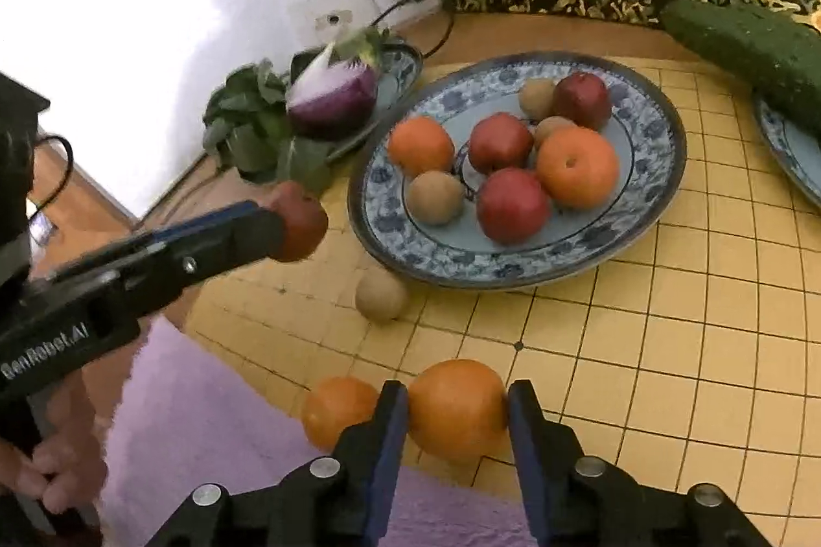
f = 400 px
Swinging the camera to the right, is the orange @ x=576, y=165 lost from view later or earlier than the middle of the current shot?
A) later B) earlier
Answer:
A)
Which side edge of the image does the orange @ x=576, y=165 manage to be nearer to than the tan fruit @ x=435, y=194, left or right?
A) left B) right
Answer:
B)
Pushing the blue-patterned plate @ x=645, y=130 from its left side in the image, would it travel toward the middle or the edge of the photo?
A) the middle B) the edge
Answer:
B)
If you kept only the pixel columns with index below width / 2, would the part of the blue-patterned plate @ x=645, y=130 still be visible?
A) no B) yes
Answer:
A)
